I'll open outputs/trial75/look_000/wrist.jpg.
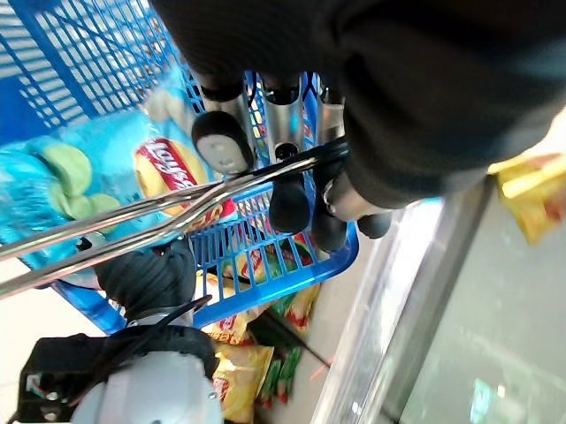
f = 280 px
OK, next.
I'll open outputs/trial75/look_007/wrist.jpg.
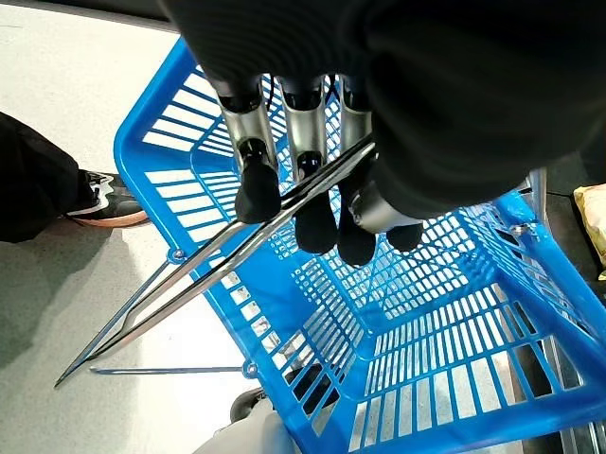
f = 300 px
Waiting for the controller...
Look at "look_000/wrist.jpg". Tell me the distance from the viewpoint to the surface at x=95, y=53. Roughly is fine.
32 cm, roughly.

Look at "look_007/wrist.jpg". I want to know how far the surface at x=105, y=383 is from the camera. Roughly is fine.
Roughly 68 cm.

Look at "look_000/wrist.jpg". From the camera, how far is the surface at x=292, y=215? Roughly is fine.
Its depth is about 12 cm.

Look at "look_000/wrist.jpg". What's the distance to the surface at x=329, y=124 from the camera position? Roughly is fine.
Depth: 13 cm.

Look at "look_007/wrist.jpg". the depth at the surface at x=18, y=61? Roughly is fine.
It's 74 cm away.

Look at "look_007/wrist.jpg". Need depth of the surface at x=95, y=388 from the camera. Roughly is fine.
About 67 cm.

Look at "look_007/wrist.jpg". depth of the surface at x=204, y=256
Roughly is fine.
Somewhere near 16 cm.

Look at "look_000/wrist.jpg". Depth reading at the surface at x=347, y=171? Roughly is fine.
Depth: 9 cm.

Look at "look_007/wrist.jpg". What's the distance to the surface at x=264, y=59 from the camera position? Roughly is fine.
It's about 7 cm away.

